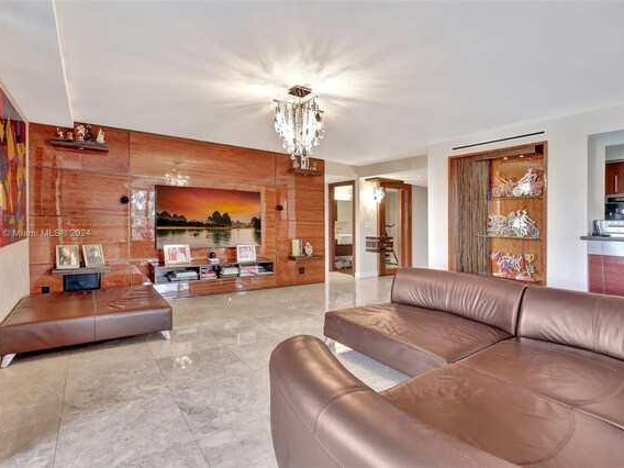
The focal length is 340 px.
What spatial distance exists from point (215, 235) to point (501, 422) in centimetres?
510

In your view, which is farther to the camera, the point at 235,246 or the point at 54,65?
the point at 235,246

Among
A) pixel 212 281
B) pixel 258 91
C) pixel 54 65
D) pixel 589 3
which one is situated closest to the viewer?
pixel 589 3

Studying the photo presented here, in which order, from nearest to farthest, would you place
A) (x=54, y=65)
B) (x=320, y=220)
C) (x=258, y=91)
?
(x=54, y=65) < (x=258, y=91) < (x=320, y=220)

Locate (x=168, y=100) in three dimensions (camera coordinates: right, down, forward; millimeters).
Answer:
(-1620, -1506, 3753)

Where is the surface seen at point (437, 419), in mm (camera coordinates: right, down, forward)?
(537, 792, 1459)

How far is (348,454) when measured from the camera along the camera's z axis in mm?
789

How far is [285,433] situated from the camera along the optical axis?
1.09m

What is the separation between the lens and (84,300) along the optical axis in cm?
363

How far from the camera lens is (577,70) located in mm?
3034

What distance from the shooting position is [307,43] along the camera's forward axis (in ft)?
8.43

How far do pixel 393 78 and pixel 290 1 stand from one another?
1.41 metres

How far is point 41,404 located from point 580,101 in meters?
5.63

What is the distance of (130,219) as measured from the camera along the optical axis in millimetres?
5078

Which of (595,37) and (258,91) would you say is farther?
(258,91)

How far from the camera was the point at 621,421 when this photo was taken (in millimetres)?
1414

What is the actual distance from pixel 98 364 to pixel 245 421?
1651 mm

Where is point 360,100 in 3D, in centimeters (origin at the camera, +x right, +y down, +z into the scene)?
(54, -148, 375)

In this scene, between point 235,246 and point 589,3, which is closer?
point 589,3

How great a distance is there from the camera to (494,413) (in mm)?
1487

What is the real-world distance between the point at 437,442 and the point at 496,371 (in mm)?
1419

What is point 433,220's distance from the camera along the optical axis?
5602mm

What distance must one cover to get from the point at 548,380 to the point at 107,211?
17.7 ft
